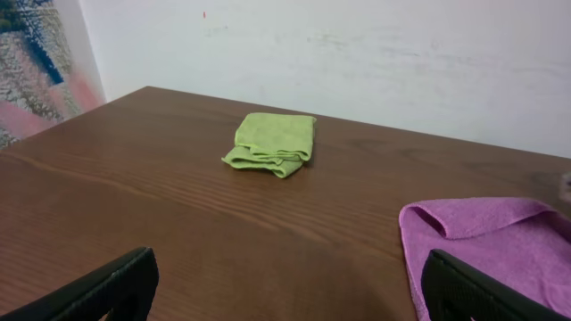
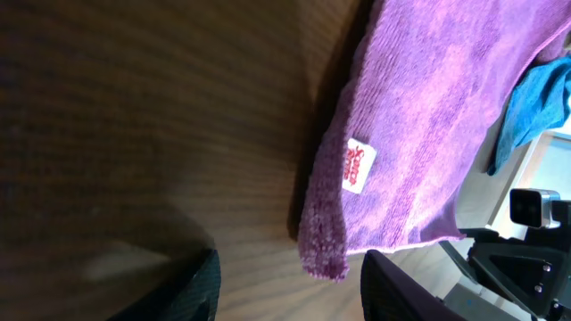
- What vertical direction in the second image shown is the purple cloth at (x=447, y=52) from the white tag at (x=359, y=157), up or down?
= up
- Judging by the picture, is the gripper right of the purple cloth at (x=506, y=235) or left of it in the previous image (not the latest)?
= left
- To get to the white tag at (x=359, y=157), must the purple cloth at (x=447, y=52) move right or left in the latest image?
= left
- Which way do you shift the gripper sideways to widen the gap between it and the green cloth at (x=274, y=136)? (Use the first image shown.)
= right
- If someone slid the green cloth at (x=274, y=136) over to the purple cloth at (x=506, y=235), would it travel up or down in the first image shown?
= down
